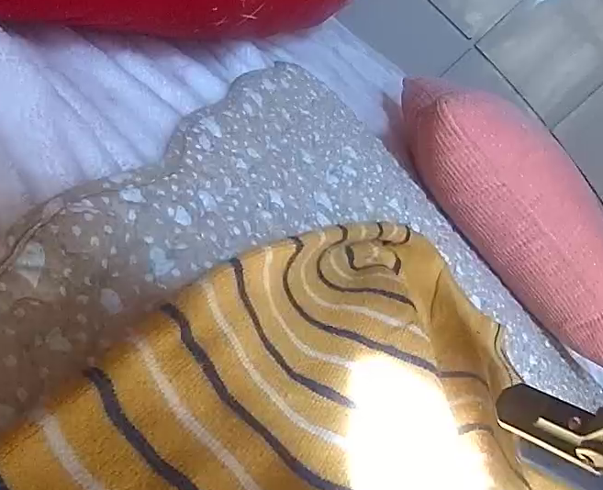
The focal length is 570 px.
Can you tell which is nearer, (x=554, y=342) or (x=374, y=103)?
(x=554, y=342)

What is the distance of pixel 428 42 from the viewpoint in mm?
1964

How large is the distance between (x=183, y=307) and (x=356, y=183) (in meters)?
0.287

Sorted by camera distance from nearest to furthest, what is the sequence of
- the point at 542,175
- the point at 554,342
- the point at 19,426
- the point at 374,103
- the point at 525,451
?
1. the point at 19,426
2. the point at 525,451
3. the point at 542,175
4. the point at 554,342
5. the point at 374,103

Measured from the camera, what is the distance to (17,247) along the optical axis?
16.2cm

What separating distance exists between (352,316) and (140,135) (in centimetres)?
13.7

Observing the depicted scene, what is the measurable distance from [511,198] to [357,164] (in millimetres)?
192

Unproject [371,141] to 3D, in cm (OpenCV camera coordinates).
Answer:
(7.6, -11.1, 59.4)

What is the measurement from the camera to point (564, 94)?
192.8 centimetres

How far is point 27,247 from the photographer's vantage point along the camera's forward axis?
0.165 meters

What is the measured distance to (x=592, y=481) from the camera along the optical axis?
19.6 centimetres

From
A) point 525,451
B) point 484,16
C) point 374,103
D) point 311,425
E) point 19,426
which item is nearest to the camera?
point 19,426

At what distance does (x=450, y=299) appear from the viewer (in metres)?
0.399

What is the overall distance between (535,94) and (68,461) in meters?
2.160

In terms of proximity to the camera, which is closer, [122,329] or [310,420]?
[122,329]

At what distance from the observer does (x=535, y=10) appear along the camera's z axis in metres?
1.826

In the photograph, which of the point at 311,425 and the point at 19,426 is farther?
the point at 311,425

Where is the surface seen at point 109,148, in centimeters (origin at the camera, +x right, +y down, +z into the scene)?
(-8.5, -4.7, 24.6)

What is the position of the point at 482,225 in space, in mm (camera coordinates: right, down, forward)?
(192, -27, 580)

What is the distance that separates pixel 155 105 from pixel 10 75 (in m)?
0.102

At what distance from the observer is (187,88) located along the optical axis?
0.360 metres

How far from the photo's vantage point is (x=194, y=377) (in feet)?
0.548

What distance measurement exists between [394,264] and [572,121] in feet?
6.435
